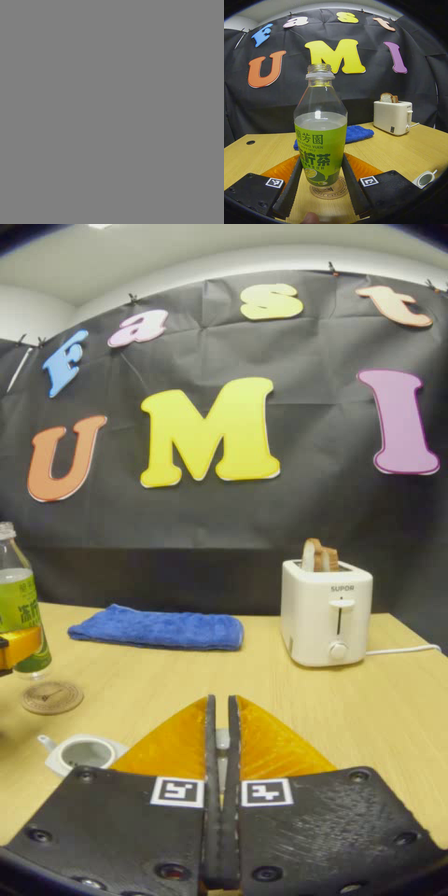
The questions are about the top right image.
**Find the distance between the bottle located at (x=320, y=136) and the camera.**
about 85mm

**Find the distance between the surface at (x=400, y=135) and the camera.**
about 346mm

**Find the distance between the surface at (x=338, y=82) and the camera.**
about 499mm

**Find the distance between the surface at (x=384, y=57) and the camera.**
about 521mm

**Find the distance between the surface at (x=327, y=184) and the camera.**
about 107mm

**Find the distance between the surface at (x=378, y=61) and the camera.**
about 524mm

